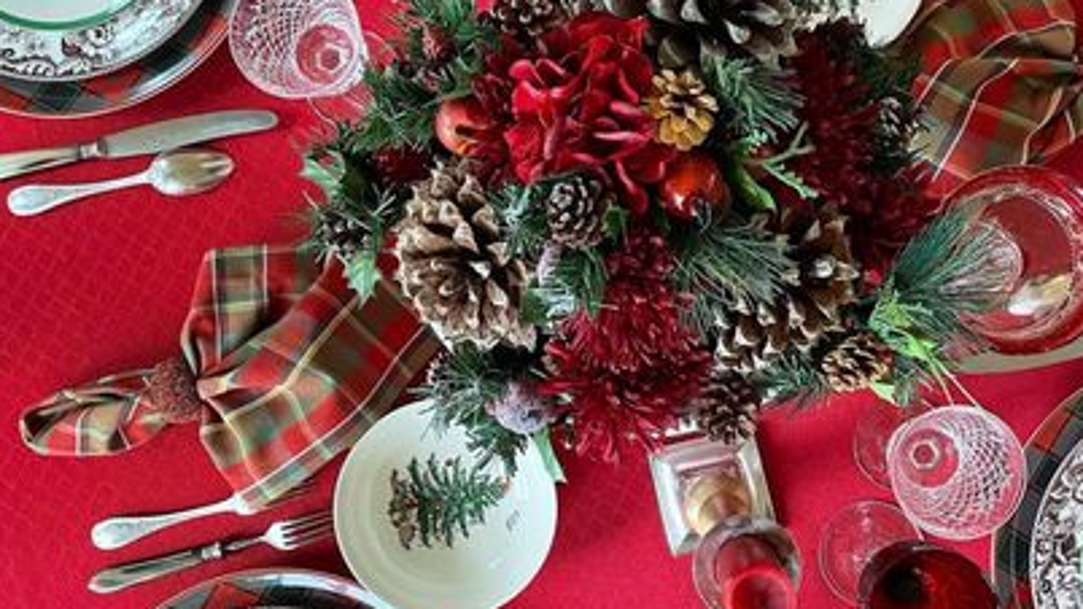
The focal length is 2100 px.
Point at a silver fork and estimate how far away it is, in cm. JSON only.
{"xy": [214, 551], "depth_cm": 154.6}
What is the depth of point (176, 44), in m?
1.551
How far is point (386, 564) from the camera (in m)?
1.523
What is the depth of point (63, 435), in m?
1.532
